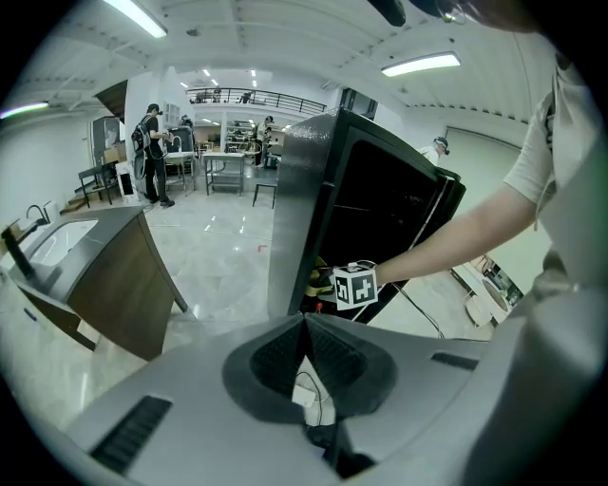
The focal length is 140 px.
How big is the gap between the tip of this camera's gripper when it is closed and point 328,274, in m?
0.27

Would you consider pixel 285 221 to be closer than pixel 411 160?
No

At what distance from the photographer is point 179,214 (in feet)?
5.58

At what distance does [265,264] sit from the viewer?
1.31 m

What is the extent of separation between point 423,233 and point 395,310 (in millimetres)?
1189

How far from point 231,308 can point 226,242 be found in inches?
31.25

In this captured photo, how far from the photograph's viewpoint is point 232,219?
1853 mm

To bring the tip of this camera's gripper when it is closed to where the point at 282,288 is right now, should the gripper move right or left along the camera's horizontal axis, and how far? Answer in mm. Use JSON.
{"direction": "left", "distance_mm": 74}

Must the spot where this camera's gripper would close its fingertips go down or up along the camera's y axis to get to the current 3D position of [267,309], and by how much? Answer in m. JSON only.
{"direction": "down", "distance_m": 0.425}

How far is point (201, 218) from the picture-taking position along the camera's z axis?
173.0 centimetres

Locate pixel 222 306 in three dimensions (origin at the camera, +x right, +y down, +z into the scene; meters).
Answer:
(-0.572, 0.454, 0.897)

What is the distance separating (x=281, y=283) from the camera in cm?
46.3

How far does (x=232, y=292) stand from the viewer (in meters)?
1.00

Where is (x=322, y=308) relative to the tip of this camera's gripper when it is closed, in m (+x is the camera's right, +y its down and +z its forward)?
(0.083, 0.260, 0.527)

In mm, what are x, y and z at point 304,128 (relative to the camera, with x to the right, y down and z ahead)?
(3, -232, 246)

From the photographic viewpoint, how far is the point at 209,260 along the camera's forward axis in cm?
120.2

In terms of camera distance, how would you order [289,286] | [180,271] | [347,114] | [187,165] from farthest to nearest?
[187,165], [180,271], [289,286], [347,114]

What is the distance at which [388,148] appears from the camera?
18.6cm

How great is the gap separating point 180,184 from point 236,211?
1.74 metres

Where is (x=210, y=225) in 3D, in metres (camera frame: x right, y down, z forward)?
(-1.187, -0.221, 1.648)

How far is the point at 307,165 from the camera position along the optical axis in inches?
9.46

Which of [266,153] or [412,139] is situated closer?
[412,139]

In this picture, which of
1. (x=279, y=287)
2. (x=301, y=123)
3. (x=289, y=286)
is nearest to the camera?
(x=301, y=123)

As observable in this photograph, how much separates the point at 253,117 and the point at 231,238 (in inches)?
216.21

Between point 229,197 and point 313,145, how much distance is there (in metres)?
2.71

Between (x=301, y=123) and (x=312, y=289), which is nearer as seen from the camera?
(x=301, y=123)

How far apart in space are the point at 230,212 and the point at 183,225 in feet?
2.28
